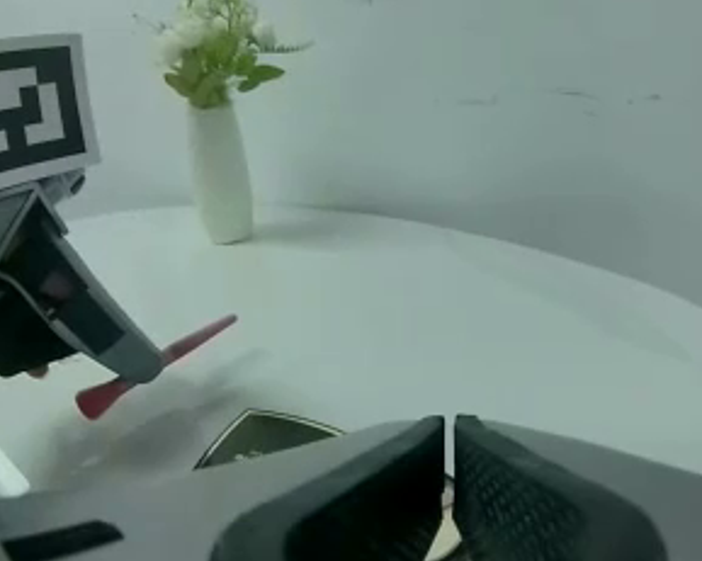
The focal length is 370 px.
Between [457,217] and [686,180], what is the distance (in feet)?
1.07

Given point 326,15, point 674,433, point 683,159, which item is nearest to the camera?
point 674,433

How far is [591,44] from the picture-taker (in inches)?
12.73

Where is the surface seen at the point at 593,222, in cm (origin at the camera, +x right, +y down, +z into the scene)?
(32.5, -7.4, 41.8)

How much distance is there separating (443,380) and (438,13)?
0.44 m

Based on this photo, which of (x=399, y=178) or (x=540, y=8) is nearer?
(x=540, y=8)

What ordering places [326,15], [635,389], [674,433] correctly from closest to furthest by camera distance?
[674,433] < [635,389] < [326,15]

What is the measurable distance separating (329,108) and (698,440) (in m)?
0.57

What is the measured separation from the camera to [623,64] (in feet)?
1.03

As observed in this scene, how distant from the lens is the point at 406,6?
40.5 cm

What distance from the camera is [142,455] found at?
0.668ft

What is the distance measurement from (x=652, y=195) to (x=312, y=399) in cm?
47.0

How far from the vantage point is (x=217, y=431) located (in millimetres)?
217

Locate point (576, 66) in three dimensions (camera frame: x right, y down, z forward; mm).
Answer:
(266, -264, 344)

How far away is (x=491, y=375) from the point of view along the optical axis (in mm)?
225

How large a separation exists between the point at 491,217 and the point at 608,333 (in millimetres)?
283

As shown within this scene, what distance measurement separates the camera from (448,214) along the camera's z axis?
51.1 cm

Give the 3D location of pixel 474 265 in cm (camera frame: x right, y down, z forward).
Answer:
(12.8, -1.4, 36.7)

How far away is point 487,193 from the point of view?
1.545 feet

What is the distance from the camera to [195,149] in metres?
0.44

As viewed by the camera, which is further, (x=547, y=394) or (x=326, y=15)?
(x=326, y=15)

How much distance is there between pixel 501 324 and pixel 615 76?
1.155 feet

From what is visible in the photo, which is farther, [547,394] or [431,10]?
[431,10]
